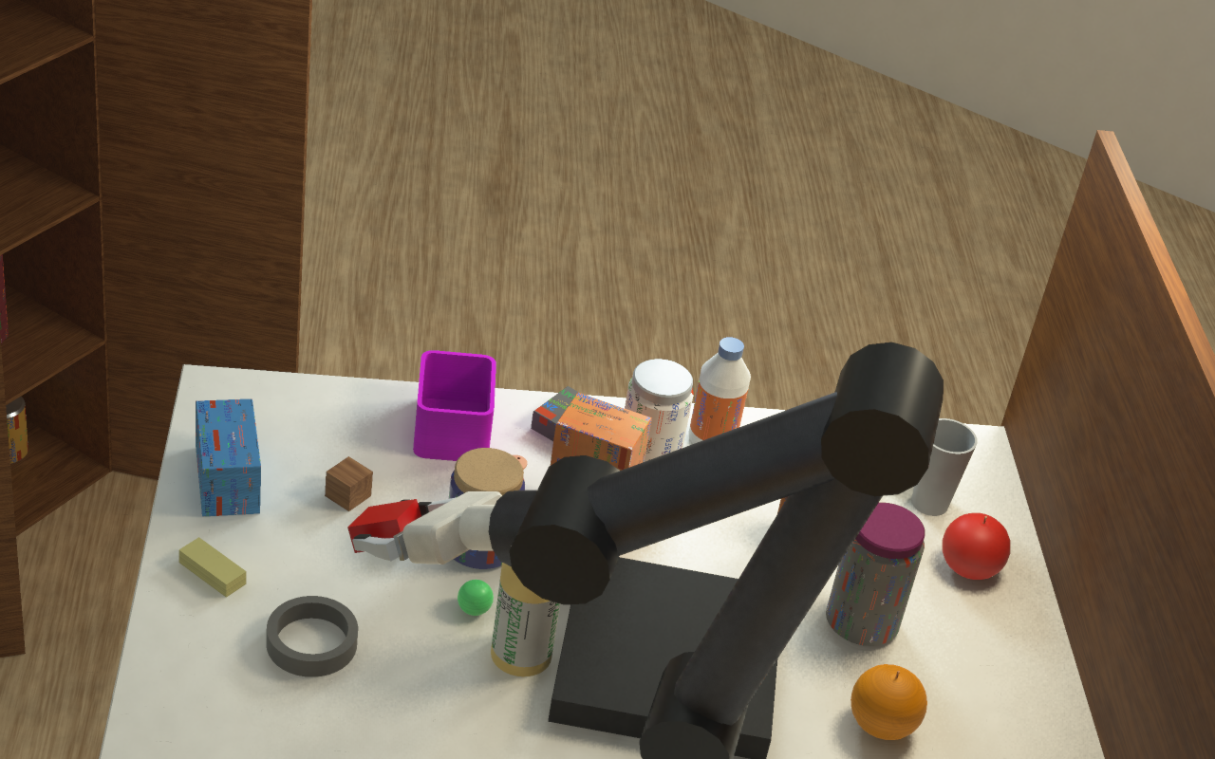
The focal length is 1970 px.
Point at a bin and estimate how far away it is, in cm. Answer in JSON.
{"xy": [454, 404], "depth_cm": 246.8}
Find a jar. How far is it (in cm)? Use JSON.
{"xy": [877, 577], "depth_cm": 215.8}
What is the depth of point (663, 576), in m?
2.226
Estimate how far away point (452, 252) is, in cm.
405.6
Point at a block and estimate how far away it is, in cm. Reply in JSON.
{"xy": [384, 520], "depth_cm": 181.6}
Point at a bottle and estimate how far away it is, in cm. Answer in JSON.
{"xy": [720, 392], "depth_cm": 240.4}
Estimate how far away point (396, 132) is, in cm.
439.2
